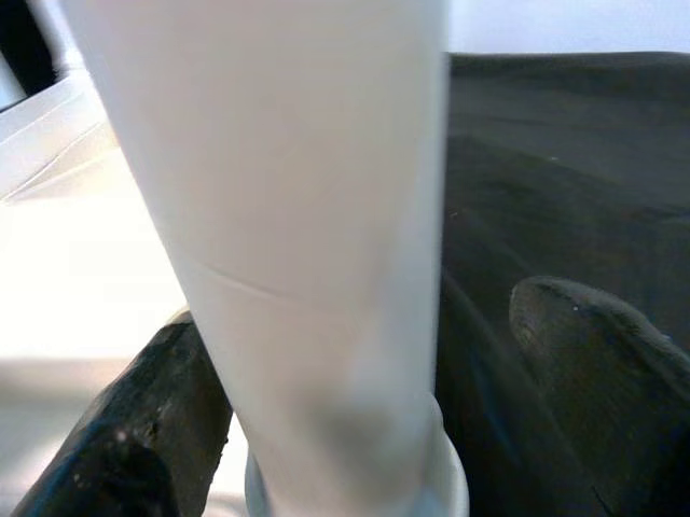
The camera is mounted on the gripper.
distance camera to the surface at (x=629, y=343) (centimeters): 6.9
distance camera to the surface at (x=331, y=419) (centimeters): 6.8
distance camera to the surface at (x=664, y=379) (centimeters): 6.2
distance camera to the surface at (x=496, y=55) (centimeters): 42.2
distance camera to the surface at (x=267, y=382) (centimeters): 6.8
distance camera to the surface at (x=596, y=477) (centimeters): 6.8
